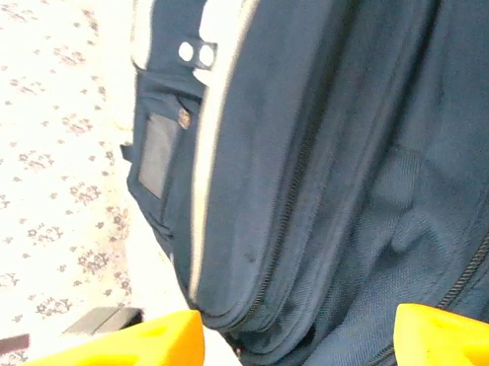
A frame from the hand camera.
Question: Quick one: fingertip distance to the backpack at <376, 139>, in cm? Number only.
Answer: 8

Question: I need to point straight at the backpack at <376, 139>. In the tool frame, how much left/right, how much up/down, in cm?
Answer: right 3 and up 2

